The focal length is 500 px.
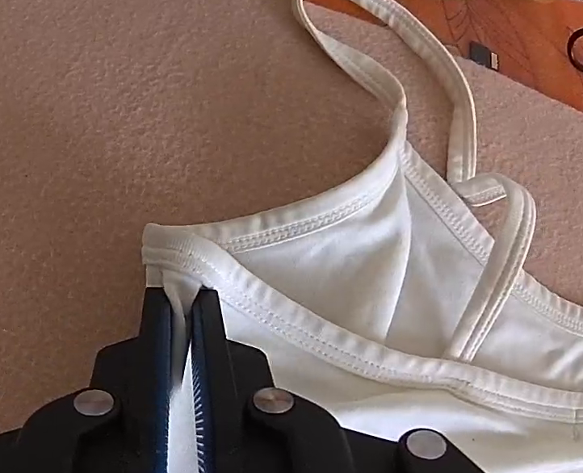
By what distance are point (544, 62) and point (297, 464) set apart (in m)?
0.21

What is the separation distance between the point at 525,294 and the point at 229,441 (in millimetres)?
127

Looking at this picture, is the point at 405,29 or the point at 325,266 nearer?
the point at 325,266

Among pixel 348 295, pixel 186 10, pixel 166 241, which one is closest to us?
pixel 166 241

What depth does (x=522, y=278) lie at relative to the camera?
6.48 inches

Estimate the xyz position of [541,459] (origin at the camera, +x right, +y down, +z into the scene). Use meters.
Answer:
(0.089, 0.076, 0.142)

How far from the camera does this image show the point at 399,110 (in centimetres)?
16.8

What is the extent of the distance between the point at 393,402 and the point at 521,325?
0.06 m

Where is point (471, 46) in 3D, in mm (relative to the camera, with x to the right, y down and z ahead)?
(82, -78, 196)

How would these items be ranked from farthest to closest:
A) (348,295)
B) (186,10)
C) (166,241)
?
(186,10)
(348,295)
(166,241)

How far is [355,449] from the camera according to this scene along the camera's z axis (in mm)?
81

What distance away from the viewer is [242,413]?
0.08 meters

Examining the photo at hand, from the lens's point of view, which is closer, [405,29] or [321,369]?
[321,369]

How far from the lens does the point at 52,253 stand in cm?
14.1

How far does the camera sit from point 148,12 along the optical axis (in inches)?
6.74

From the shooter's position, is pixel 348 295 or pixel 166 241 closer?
pixel 166 241

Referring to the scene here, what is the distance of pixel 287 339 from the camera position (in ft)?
0.48

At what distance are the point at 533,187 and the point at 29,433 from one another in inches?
7.24

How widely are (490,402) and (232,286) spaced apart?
0.09 metres

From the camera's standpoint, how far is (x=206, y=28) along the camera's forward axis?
0.568ft

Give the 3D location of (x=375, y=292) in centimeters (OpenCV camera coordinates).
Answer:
(2.7, 1.8, 15.4)

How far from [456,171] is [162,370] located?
0.416 feet

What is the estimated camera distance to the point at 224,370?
9.3 centimetres
